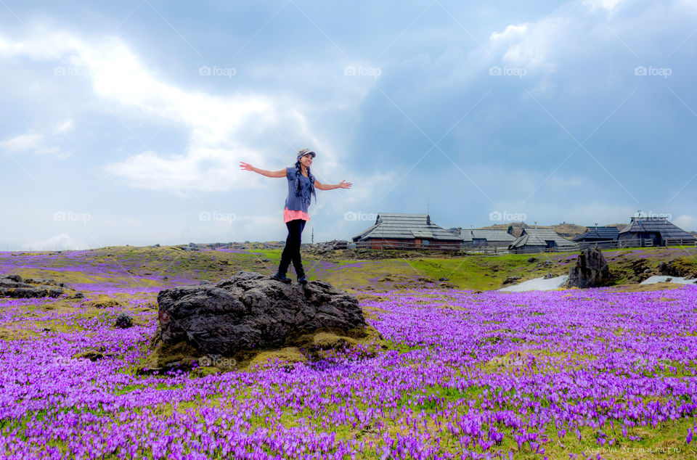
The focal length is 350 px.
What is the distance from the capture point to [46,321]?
47.2 ft

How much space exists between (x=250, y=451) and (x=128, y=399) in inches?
127

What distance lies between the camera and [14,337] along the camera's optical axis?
1128cm

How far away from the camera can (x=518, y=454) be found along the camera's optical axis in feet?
14.2

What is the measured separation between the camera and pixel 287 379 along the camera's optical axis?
7.25 m

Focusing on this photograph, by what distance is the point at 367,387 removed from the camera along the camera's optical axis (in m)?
6.74

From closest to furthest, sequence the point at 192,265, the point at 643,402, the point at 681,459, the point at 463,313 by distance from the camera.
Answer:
the point at 681,459 → the point at 643,402 → the point at 463,313 → the point at 192,265

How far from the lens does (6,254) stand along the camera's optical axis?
68.6m

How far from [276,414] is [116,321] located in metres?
12.0

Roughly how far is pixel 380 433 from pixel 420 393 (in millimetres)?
1765

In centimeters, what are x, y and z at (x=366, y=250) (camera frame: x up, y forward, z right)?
(-428, 7169, 368)

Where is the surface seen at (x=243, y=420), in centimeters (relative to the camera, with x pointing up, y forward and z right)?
(-291, 530, -160)

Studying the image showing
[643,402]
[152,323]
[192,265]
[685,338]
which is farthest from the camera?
[192,265]

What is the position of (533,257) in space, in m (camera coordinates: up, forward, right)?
(-4.56, 58.06, 30.95)

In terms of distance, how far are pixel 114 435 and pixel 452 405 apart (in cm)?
502

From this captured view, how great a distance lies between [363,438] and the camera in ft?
15.7

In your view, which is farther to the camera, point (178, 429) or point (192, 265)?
point (192, 265)

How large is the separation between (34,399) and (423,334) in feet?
31.7

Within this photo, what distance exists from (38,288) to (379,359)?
25803 mm

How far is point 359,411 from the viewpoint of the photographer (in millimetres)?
5559

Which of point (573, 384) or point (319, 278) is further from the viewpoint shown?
point (319, 278)

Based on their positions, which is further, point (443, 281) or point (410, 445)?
point (443, 281)

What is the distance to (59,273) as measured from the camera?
41.9m
